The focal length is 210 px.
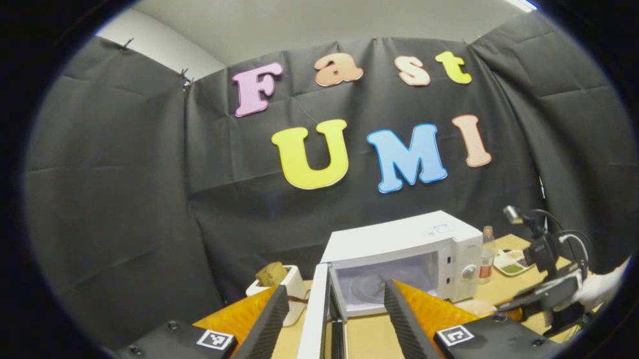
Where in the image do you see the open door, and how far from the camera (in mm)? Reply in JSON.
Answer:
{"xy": [319, 332], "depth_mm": 233}

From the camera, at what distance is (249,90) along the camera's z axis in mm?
1040

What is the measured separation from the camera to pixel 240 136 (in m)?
0.986

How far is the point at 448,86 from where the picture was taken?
3.090 feet

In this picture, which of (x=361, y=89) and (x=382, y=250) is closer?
(x=382, y=250)

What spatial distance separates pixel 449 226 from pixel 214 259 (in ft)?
3.494

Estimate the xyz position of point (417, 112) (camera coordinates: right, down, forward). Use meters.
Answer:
(0.506, -0.405, 0.951)

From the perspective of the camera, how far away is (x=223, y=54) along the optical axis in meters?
1.941

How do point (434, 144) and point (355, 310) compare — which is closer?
point (355, 310)

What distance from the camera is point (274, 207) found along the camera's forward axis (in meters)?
0.925

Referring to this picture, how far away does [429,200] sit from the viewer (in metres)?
0.916

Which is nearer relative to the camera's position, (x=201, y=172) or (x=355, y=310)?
(x=355, y=310)

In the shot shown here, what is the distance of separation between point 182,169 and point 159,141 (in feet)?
0.690

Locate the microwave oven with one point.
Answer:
(410,261)

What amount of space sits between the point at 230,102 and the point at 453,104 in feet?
4.099

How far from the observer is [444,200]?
0.911 m

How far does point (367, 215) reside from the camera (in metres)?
0.932

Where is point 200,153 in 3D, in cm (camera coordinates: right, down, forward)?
(-62.5, -16.2, 95.9)

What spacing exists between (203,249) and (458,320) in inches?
42.72
